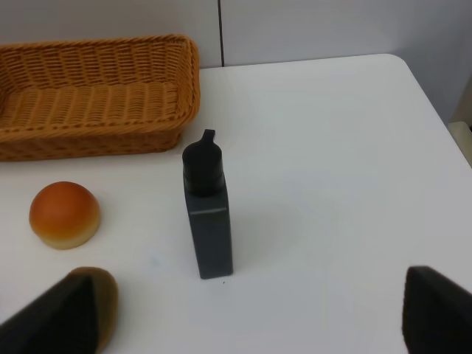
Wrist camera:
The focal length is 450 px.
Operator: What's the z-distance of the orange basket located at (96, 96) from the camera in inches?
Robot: 25.1 inches
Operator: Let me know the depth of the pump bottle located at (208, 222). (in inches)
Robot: 14.3 inches
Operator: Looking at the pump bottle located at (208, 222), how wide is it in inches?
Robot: 1.3 inches
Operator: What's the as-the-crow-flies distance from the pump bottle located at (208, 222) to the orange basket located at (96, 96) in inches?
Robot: 14.1 inches
